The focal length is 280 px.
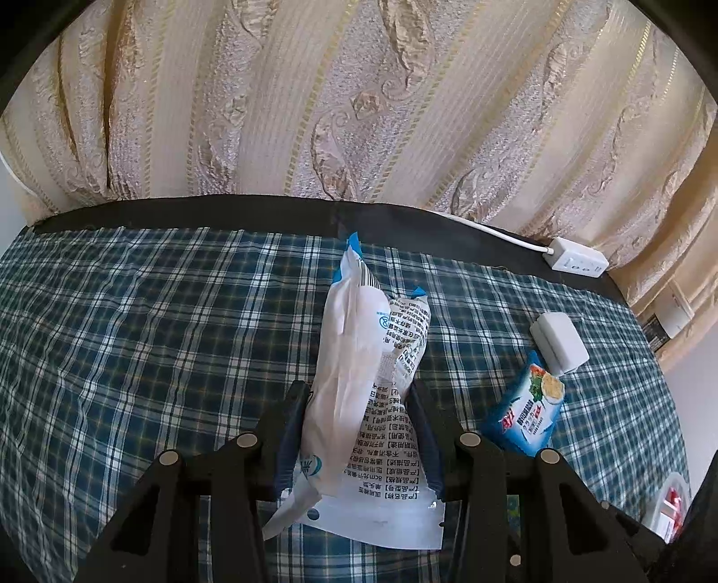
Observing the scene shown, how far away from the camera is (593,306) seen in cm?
32.0

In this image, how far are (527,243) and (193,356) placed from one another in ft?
1.332

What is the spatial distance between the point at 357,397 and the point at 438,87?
27.2cm

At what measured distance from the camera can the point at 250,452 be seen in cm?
7.0

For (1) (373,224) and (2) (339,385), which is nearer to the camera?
(2) (339,385)

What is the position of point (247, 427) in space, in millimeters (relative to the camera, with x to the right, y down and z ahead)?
(-67, 65, 143)

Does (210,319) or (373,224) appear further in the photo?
(373,224)

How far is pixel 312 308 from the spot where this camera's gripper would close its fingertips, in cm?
9.3

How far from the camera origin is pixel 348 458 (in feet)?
0.278

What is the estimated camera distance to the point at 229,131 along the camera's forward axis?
0.205 metres

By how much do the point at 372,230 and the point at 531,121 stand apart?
0.227m

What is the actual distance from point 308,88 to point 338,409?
26.5cm

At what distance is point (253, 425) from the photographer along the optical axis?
145 mm

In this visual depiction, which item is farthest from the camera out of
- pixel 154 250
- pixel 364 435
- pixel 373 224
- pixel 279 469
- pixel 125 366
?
pixel 373 224

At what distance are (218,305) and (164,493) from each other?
164 mm

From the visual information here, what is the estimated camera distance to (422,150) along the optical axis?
254 mm

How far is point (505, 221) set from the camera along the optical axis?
0.337 meters

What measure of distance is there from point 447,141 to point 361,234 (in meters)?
0.141

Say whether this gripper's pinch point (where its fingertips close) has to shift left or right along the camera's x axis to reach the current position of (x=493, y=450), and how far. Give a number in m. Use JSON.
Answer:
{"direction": "right", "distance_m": 0.040}

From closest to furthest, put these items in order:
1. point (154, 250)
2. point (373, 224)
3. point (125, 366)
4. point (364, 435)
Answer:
1. point (364, 435)
2. point (125, 366)
3. point (154, 250)
4. point (373, 224)

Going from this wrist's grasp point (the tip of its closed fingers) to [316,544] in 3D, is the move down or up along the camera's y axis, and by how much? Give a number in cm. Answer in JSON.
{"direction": "down", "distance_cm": 8.7}

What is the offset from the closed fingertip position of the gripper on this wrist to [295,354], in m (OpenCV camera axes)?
(-0.043, -0.009, 0.050)

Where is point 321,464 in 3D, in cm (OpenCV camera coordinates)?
(-1.3, 4.9, 8.1)

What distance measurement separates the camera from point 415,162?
26.8 centimetres

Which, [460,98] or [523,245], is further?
[523,245]

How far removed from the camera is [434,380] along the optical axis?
19.0cm

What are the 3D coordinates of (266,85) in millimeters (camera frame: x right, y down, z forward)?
(-87, -212, 178)
